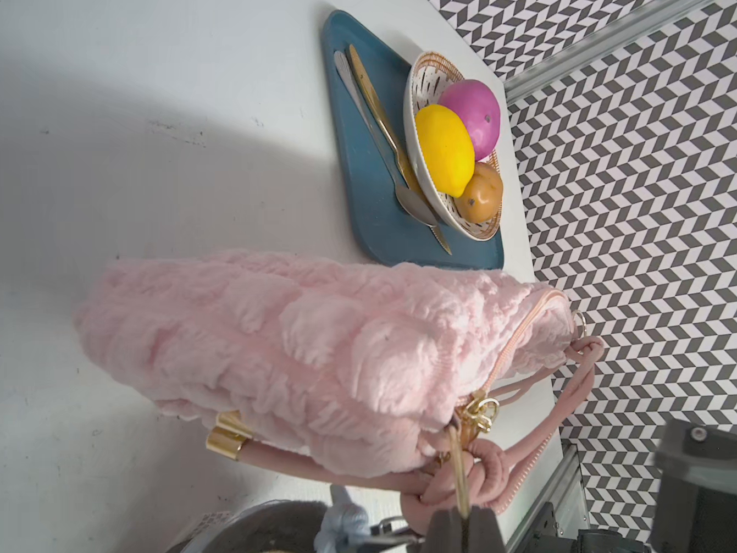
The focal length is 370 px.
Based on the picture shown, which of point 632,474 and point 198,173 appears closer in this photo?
point 198,173

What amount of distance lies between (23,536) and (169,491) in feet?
0.17

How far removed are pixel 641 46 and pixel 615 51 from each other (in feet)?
0.13

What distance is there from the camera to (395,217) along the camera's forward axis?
39.1 centimetres

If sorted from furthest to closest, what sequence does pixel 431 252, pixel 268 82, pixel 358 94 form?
pixel 431 252, pixel 358 94, pixel 268 82

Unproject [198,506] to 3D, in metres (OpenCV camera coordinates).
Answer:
(-0.091, 0.119, 0.213)

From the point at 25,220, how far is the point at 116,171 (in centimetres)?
4.5

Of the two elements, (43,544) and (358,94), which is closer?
(43,544)

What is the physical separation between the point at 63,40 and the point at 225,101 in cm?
8.1

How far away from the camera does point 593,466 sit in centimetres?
64.1

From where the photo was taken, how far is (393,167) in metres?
0.40

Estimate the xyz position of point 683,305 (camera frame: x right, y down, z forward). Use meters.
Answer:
(0.532, 0.044, 0.538)

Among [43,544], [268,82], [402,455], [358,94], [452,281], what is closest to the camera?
[402,455]

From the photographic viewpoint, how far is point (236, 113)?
0.947ft

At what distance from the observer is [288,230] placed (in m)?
0.30

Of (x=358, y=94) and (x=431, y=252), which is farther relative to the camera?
(x=431, y=252)

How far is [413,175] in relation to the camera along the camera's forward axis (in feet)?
1.33

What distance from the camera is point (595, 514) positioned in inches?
25.20

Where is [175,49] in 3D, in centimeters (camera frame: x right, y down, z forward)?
(-11.6, -13.1, 26.6)

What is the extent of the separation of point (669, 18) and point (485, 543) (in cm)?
80.0

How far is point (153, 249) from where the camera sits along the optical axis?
22.9cm

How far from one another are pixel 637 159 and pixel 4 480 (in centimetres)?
79.3

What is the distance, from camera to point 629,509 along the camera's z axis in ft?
1.98
